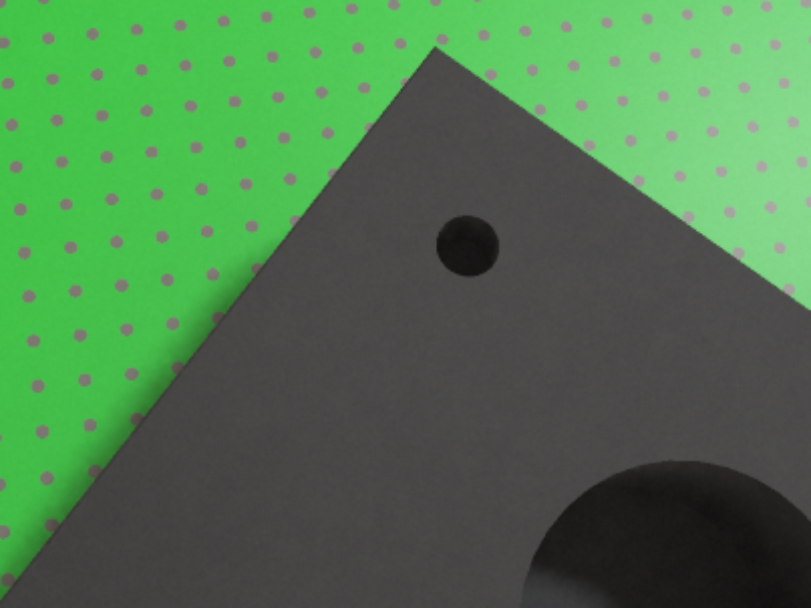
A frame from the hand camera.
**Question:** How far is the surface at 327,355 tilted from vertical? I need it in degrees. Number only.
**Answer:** 90

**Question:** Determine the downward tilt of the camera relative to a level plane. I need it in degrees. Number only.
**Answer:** 74

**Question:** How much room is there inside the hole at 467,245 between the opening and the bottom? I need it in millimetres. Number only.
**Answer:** 11

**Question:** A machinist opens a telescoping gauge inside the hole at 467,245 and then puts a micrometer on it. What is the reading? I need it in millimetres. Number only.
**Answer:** 9

